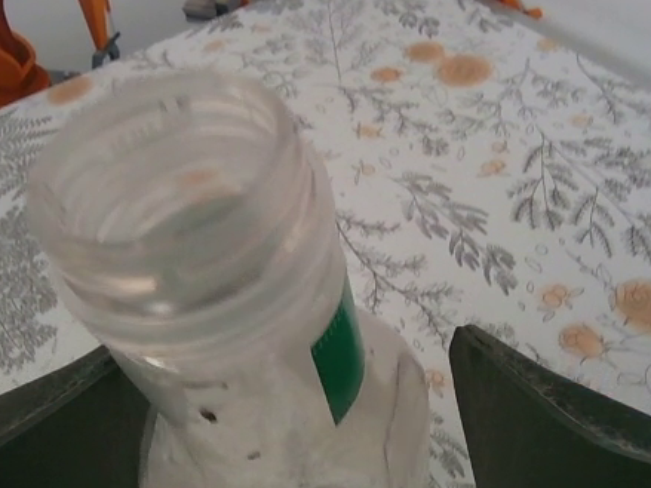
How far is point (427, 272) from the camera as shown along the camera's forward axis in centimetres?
31.0

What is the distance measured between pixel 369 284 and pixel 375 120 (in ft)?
0.467

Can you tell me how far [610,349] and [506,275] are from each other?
61 millimetres

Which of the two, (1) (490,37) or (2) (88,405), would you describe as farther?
(1) (490,37)

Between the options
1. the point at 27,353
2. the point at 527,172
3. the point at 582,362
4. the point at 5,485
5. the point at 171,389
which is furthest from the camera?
the point at 527,172

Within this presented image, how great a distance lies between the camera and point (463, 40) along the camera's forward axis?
456 mm

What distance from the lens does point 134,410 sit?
121mm

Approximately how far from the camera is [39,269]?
0.360 m

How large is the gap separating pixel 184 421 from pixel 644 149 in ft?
1.099

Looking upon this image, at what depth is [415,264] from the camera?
1.034 feet

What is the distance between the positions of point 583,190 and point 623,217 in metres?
0.028

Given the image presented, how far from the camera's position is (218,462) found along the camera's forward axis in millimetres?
110

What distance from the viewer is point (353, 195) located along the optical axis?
0.360 metres

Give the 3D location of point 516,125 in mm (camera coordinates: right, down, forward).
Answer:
(123, -76, 379)

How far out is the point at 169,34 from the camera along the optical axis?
0.611 m

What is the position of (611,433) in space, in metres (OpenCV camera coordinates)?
(0.039, 0.026, 0.079)

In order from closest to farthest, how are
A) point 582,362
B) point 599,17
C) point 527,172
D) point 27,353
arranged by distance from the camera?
point 582,362 < point 27,353 < point 527,172 < point 599,17

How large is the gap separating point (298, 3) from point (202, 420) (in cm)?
51.2

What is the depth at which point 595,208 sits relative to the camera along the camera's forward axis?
32.2cm

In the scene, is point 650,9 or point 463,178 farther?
point 650,9

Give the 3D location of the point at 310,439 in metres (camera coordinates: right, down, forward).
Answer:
(-0.003, 0.037, 0.109)

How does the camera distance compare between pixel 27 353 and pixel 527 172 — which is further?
pixel 527 172

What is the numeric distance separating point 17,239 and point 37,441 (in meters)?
0.346
